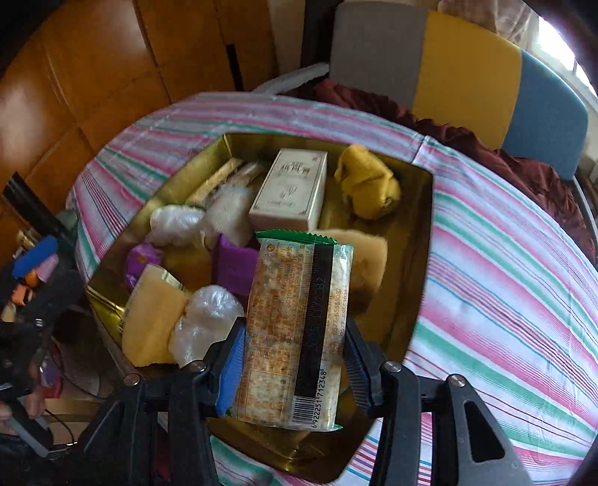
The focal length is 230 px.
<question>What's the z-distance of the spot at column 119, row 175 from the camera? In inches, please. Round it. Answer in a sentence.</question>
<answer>The estimated depth of the spot at column 119, row 175 from the camera is 15 in.</answer>
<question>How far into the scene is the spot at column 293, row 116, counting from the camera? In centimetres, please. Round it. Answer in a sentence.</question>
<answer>The camera sees the spot at column 293, row 116 at a depth of 38 cm.</answer>
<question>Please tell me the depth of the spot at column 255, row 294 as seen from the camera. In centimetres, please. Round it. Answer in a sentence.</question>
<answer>The camera is separated from the spot at column 255, row 294 by 11 cm.</answer>
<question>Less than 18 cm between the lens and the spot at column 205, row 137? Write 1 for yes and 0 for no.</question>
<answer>0</answer>
